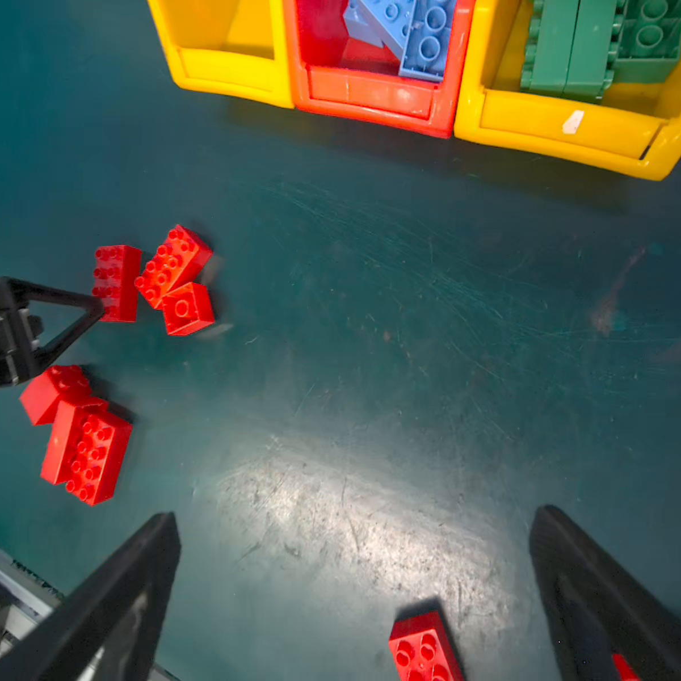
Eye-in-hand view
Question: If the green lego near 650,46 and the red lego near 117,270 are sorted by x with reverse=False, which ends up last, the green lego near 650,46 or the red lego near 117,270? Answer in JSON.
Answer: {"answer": "the green lego"}

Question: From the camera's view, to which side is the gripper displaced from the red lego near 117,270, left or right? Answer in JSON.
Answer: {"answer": "right"}

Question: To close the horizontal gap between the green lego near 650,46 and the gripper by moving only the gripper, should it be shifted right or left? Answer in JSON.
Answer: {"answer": "right"}

